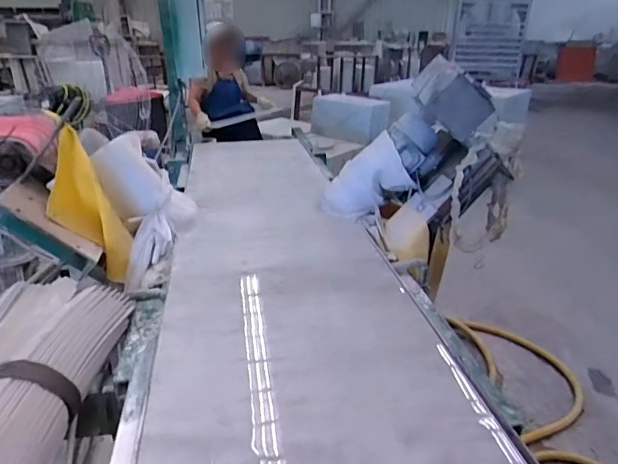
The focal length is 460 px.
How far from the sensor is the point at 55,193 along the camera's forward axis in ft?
4.256

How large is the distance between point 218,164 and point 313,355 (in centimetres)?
147.5

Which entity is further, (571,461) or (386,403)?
(571,461)

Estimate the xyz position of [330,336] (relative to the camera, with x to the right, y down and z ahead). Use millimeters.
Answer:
(48, 236, 1026)

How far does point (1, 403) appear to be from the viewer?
86.2cm

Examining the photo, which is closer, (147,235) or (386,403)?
(386,403)

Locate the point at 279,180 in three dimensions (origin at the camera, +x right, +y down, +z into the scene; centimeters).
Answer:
(-13.3, -23.5, 207.4)

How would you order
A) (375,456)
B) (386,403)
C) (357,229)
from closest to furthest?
(375,456)
(386,403)
(357,229)

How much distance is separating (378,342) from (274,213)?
84.5 cm

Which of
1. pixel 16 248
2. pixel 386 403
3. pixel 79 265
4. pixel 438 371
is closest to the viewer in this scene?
pixel 386 403

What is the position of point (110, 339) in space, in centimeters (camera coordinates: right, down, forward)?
(-48.4, 26.1, 110.9)

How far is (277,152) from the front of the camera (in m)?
2.349

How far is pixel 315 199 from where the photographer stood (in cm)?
180.5

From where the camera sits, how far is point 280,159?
2.278 m

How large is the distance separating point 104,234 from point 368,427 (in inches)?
39.12

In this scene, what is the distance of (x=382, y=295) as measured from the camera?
1196mm

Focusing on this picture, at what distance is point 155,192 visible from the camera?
146.2cm

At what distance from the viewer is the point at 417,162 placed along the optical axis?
156.2 cm

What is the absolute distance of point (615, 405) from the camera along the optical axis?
2.172 metres

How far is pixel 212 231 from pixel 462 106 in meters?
0.896

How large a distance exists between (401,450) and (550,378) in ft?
5.969

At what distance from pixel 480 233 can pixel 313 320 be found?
948mm

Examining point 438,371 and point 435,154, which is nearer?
point 438,371
